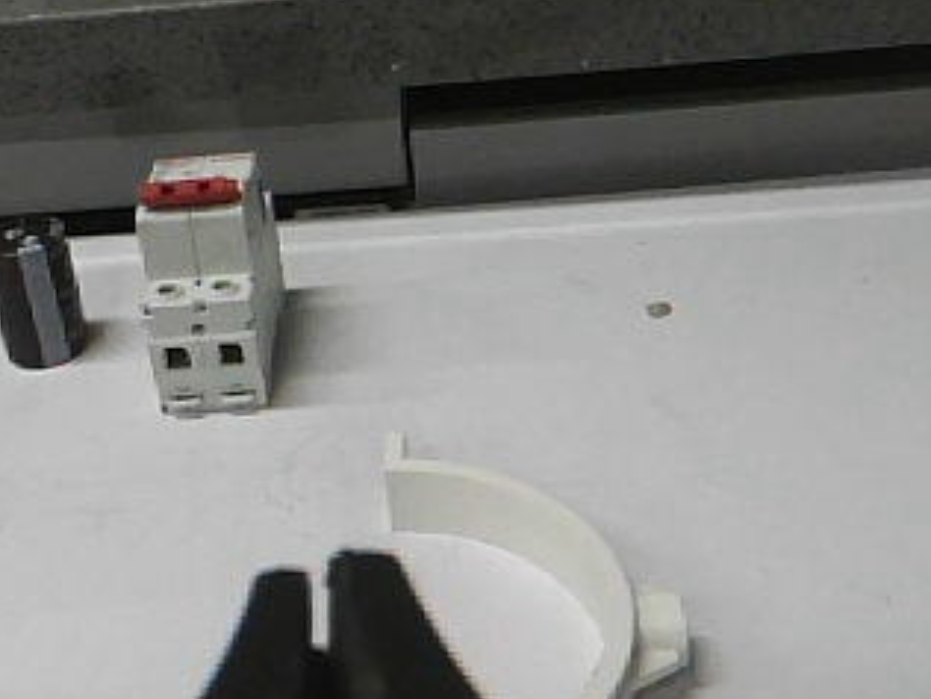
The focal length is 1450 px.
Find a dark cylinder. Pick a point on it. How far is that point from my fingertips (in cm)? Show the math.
Where the fingertips would meet: at (349, 677), depth ≈ 11.7 cm
Dark cylinder: at (22, 252), depth ≈ 48.7 cm
Forward = object depth − fingertip depth = 48.7 − 11.7 = 37.0 cm
Right of the fingertips ≈ -10.0 cm
Down from the fingertips ≈ -4.1 cm
Straight-line distance = √(forward² + right² + down²) = √(37.0² + (-10.0)² + (-4.1)²) = 38.5 cm
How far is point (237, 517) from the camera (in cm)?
41.9
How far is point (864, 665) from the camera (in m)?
0.343
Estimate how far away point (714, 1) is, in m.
0.513
